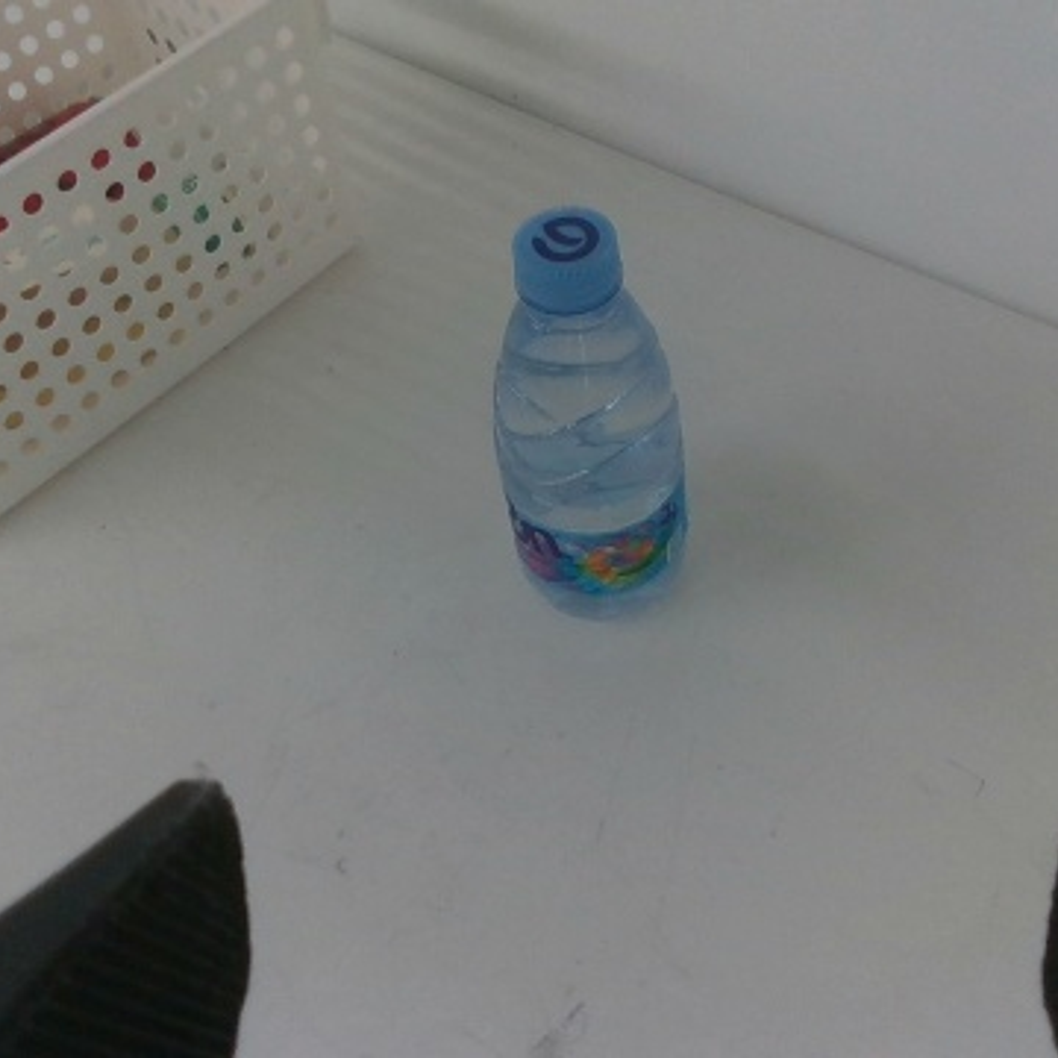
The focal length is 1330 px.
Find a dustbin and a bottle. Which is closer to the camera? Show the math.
Dustbin: pixel (80, 324), depth ≈ 52.7 cm
Bottle: pixel (595, 427), depth ≈ 41.7 cm
Compare the depths: 41.7 < 52.7
Answer: bottle
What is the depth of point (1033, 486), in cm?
52.8
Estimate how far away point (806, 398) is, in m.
0.563
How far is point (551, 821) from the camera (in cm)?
45.8
